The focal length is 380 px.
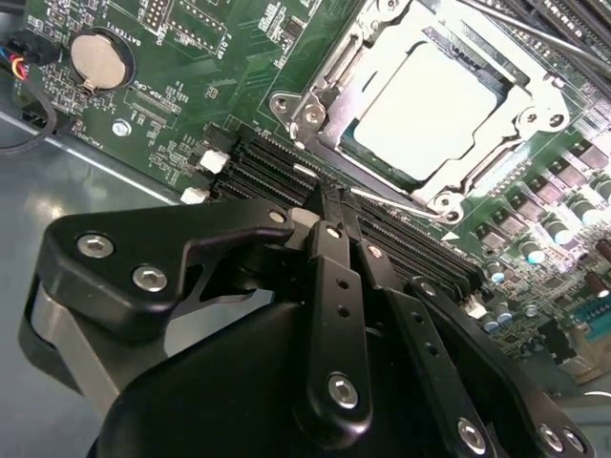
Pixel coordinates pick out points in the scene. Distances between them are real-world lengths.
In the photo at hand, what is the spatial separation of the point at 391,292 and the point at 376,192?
0.080 metres

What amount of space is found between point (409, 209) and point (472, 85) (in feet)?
0.195

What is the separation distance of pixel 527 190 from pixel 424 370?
0.128m

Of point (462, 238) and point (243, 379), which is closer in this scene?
point (243, 379)

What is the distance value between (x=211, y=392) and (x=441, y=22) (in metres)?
0.133

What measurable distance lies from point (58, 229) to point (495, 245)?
0.174 meters

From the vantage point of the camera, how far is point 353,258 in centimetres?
12.4

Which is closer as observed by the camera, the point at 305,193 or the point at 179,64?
the point at 179,64

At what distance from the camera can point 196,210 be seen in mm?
96

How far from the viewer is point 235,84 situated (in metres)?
0.148

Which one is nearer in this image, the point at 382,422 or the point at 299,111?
the point at 382,422

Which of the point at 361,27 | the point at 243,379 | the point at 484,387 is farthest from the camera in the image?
the point at 361,27

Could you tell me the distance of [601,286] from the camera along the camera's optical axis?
0.185 m

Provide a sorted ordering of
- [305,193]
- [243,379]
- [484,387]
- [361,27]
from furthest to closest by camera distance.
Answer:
[305,193] > [361,27] > [484,387] > [243,379]

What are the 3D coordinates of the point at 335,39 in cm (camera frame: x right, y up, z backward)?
(1.2, 6.8, -13.6)

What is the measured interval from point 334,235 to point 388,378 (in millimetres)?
51

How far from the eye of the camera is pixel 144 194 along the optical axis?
0.169 metres

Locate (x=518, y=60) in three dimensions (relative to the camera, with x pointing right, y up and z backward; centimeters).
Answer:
(7.8, 6.0, -13.5)

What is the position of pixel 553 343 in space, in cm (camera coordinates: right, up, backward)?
(13.9, -6.4, -20.8)

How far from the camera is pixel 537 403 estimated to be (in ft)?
0.281

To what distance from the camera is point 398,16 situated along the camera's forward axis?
0.126m

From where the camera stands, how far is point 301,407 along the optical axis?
61 mm

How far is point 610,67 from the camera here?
0.134 metres
